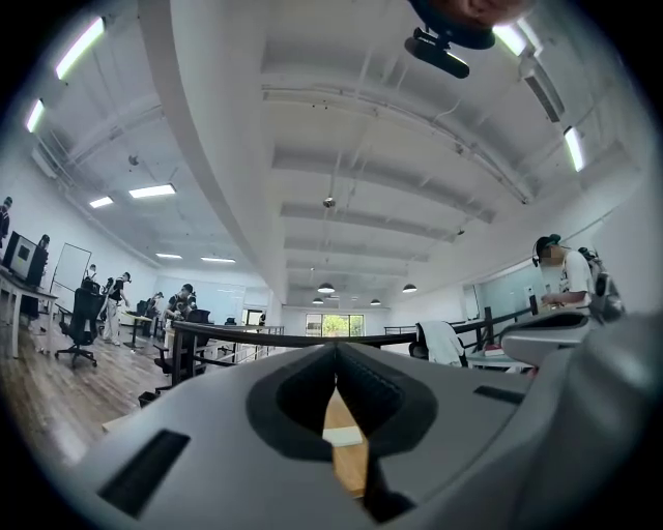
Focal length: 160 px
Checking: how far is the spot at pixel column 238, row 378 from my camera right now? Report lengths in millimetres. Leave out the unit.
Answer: 55
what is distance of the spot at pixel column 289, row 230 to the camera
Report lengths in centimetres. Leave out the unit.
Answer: 408.8
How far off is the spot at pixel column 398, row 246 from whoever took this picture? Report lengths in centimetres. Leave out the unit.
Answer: 475.3
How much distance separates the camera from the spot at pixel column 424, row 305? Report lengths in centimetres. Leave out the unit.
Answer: 517.5
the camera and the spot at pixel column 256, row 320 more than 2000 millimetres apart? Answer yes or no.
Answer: yes
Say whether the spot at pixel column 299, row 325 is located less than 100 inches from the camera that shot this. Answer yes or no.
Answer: no
